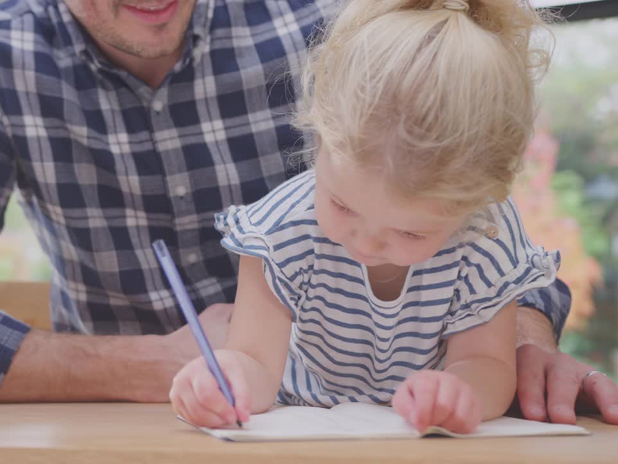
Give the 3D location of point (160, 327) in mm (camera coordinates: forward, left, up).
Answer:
(1666, 316, -204)

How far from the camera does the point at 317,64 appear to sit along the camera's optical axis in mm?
1022

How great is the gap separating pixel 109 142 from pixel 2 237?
2.69m

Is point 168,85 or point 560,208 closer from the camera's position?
point 168,85

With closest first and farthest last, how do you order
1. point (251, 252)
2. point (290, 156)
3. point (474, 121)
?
point (474, 121) < point (251, 252) < point (290, 156)

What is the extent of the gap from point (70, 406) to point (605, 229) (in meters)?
4.37

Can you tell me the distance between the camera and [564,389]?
102cm

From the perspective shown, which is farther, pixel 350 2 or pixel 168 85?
pixel 168 85

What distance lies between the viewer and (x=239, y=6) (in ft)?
5.38

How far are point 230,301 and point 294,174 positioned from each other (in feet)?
0.95

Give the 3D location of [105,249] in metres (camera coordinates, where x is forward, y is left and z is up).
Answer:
(1.59, 0.41, -0.03)

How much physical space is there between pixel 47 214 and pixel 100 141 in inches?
8.2

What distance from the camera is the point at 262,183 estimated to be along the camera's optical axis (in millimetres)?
1586

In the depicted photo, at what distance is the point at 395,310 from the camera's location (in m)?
1.10

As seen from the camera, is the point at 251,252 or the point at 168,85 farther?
the point at 168,85

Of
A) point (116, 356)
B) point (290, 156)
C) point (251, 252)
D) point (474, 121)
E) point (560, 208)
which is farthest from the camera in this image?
point (560, 208)

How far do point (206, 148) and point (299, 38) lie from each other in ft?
0.97

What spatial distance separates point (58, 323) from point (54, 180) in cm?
39

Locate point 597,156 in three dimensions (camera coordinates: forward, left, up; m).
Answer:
(4.51, -1.64, 0.43)

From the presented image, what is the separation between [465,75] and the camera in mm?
863

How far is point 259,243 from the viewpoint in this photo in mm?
1066

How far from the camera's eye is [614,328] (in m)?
5.05

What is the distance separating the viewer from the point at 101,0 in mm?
1488
